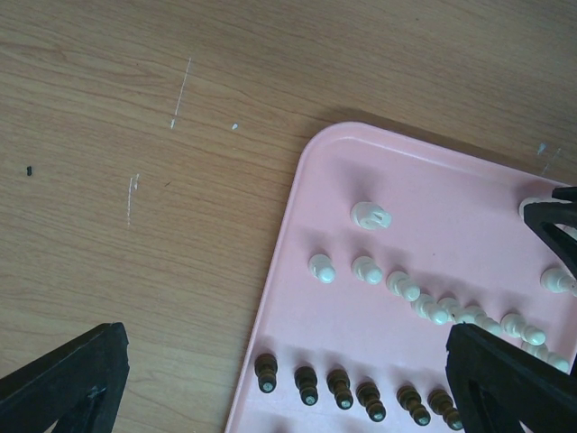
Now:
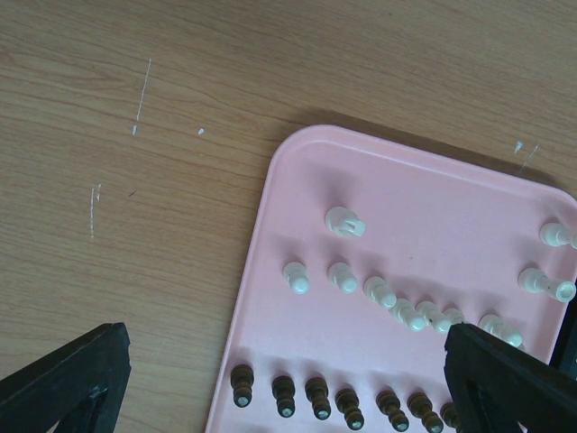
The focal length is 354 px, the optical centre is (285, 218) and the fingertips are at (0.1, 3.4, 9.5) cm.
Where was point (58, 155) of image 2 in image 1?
[100, 146]
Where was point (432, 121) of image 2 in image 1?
[456, 121]
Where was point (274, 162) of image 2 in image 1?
[303, 158]
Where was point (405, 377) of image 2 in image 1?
[426, 373]
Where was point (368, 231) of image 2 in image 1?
[393, 225]
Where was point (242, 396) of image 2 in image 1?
[267, 382]
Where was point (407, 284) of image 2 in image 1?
[430, 280]
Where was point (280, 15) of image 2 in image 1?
[313, 19]
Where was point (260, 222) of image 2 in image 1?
[288, 214]
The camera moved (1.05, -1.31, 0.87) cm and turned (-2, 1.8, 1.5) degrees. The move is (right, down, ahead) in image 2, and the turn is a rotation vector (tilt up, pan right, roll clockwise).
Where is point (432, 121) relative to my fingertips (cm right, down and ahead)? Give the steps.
Same point in image 1: (456, 121)
Lens distortion: small
With the camera's turn undone = (456, 121) rotated by (2, -1.8, -1.5) degrees = (441, 105)
Shift in y = 105 - 121 = -16 px
Pixels from centre = 105 - 218 = -113 px
Depth = (focal length * move down - pixels from centre * move ahead) / shift = (354 * (-1.31) - (-113) * 0.87) / (-16) = (-463.74 - (-98.31)) / (-16) = -365.43 / (-16) = 22.8 cm
Right of the camera = (x - centre x) * depth / focal length = (432 - 285) * 22.8 / 354 = 9.5 cm
Down from the camera = (y - centre y) * depth / focal length = (121 - 218) * 22.8 / 354 = -6.2 cm
From the fingertips = (right, down, depth) - fingertips = (9.5, -6.2, 22.8) - (0.1, 3.4, 9.5) = (9.4, -9.6, 13.3) cm
Between the fingers? no
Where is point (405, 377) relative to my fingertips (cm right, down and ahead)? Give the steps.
Same point in image 1: (426, 373)
Lens distortion: small
With the camera's turn undone = (426, 373) rotated by (2, -1.8, -1.5) degrees = (415, 353)
Shift in y = 353 - 377 = -24 px
Pixels from centre = 353 - 218 = 135 px
Depth = (focal length * move down - pixels from centre * move ahead) / shift = (354 * (-1.31) - 135 * 0.87) / (-24) = (-463.74 - 117.45) / (-24) = -581.19 / (-24) = 24.2 cm
Right of the camera ~ 8.3 cm
Down from the camera ~ 11.0 cm
From the fingertips = (right, down, depth) - fingertips = (8.3, 11.0, 24.2) - (0.1, 3.4, 9.5) = (8.2, 7.6, 14.7) cm
Between the fingers? no
